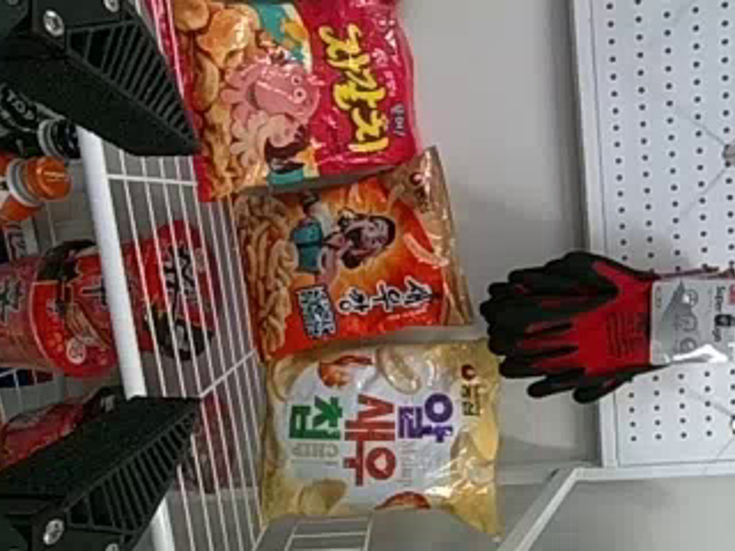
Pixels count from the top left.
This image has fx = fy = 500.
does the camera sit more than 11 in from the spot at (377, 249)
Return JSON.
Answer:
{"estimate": true}
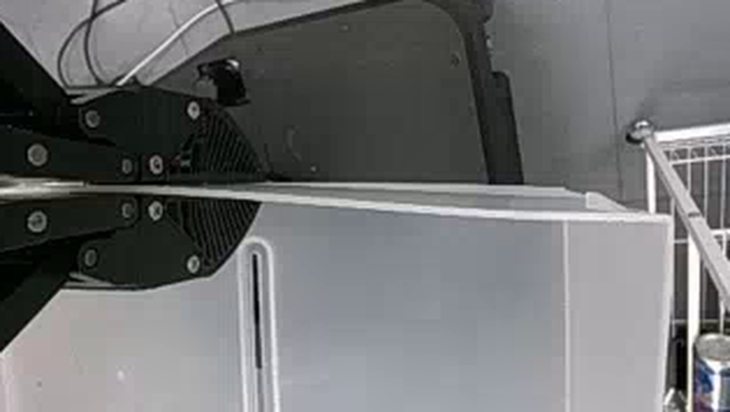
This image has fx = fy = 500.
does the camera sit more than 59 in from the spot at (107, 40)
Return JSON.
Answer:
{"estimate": false}
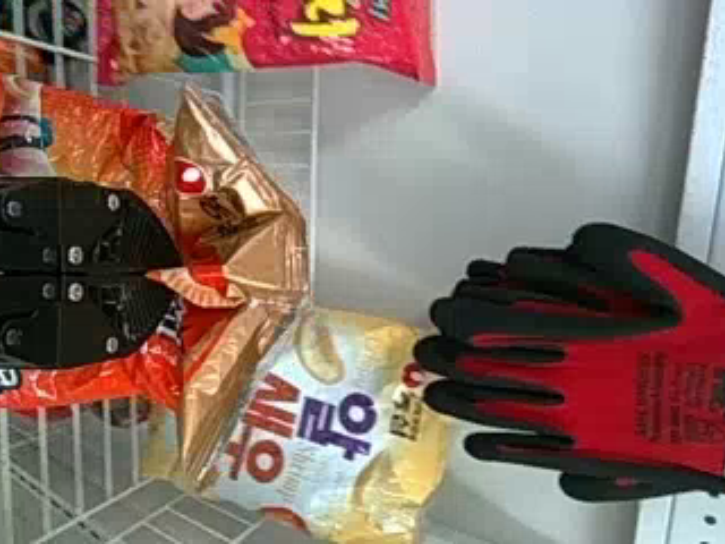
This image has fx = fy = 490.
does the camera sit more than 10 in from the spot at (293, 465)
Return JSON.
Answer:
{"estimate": true}
